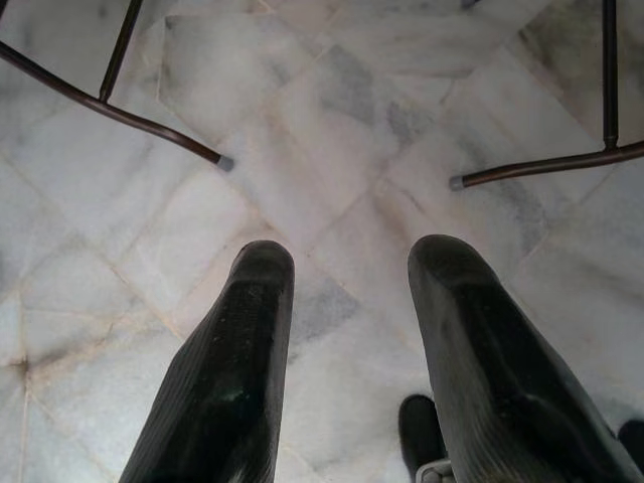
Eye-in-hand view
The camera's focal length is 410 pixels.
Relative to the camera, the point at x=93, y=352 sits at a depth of 28.1 in.
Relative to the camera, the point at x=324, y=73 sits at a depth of 32.9 in.
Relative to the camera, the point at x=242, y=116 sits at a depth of 32.1 in.
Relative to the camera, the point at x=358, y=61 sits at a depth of 33.1 in.
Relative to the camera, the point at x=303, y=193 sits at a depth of 30.0 in.
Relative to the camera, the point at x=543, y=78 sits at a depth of 32.9 in.
